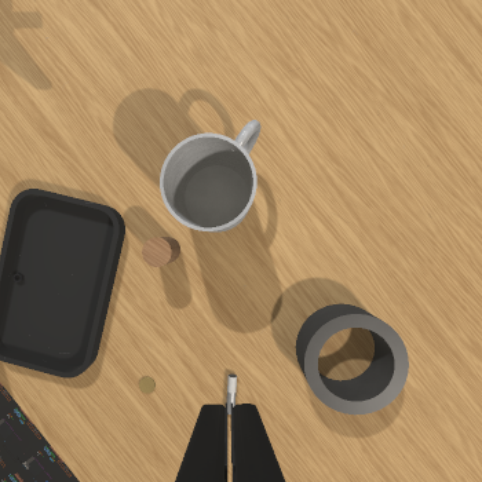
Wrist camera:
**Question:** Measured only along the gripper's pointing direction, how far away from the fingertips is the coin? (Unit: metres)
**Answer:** Roughly 0.29 m.

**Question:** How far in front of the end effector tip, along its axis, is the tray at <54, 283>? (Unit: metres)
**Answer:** About 0.29 m.

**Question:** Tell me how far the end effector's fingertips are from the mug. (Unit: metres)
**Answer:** 0.31 m from the fingertips.

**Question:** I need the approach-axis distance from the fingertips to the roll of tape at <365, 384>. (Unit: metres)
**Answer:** Around 0.26 m to go.

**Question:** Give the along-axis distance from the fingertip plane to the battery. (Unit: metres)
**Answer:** 0.28 m forward.

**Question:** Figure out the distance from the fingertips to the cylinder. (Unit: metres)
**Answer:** 0.25 m away.

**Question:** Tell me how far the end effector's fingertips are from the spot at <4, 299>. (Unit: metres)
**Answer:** That's about 0.40 m.

